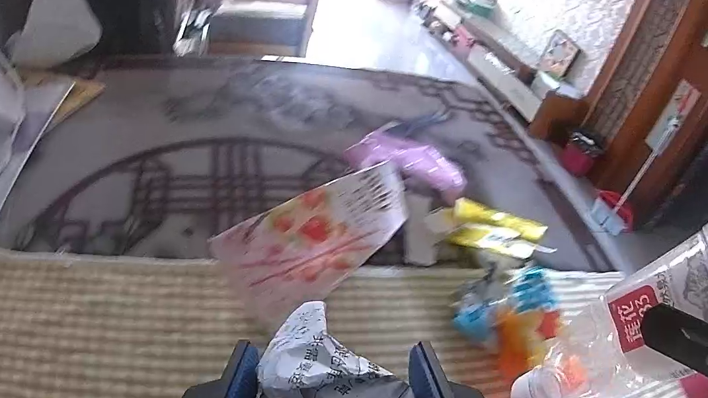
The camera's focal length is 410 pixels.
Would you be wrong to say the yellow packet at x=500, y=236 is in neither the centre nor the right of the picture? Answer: yes
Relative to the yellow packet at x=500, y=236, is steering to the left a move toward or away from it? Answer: away from
